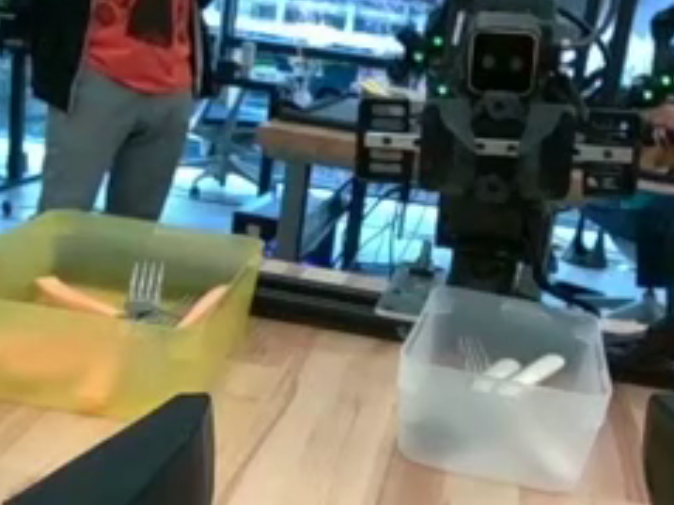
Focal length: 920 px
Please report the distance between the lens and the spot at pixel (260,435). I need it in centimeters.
56.4 centimeters

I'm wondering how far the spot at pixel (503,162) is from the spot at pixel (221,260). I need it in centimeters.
29.1 centimeters

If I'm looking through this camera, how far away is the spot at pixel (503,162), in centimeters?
59.4 centimeters

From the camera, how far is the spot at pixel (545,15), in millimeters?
596 millimeters

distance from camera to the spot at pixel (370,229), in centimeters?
335.6 centimeters

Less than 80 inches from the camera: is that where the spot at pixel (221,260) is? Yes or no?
yes

